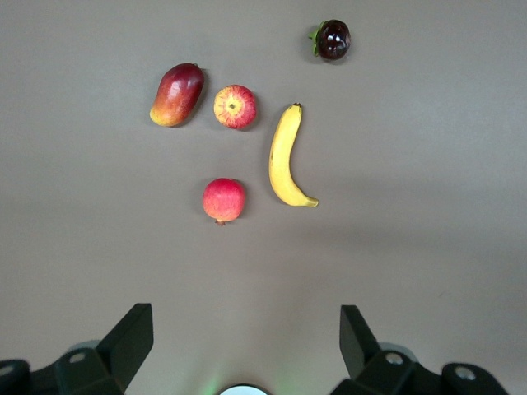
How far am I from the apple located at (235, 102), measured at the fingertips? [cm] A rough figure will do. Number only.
43
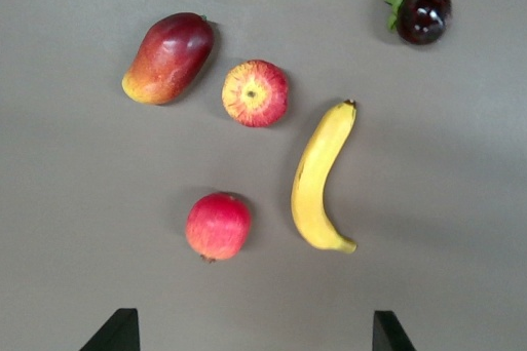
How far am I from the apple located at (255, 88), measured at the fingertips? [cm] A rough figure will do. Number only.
30
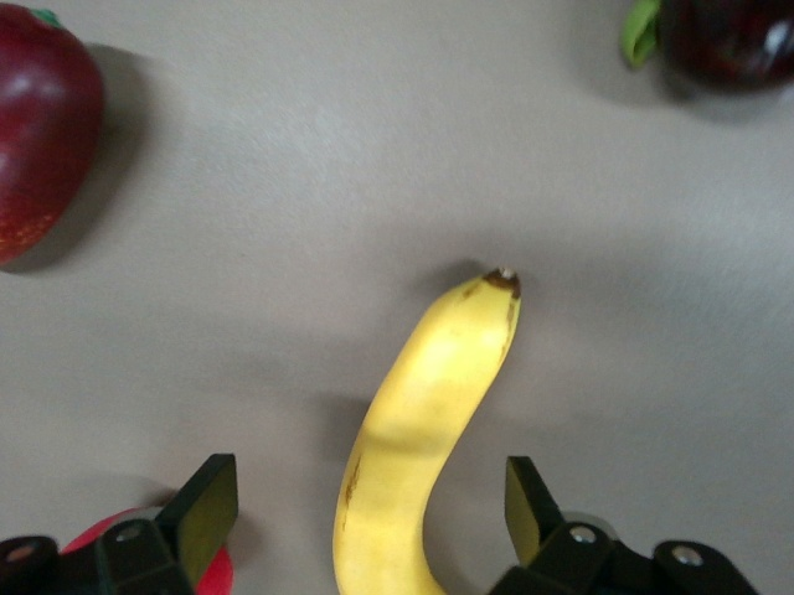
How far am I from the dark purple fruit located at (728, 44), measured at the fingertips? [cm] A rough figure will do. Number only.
18
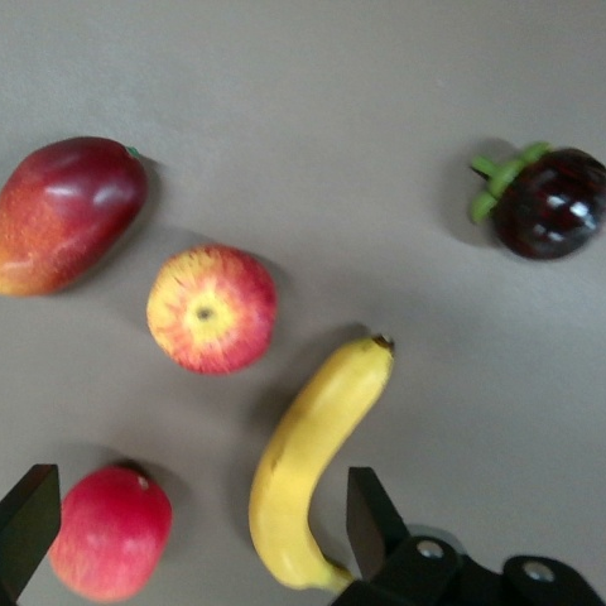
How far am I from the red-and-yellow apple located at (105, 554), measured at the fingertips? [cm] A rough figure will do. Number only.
17
